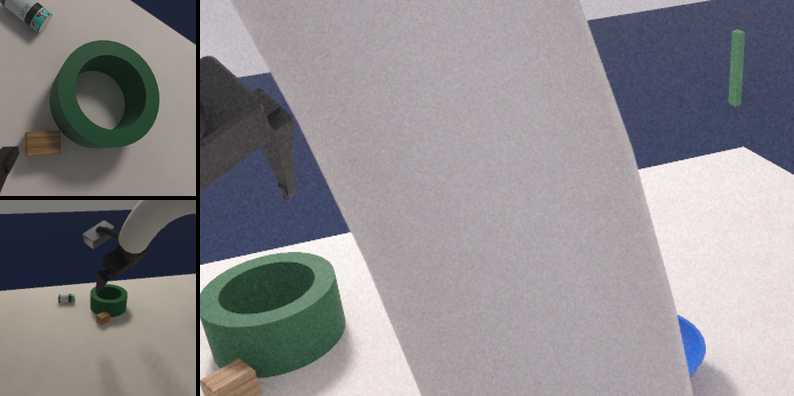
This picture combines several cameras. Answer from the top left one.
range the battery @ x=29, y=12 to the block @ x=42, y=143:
0.136 metres
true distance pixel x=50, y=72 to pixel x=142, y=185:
0.168 metres
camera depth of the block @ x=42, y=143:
0.212 metres
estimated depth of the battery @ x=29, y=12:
0.238 metres
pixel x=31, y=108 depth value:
0.240 metres
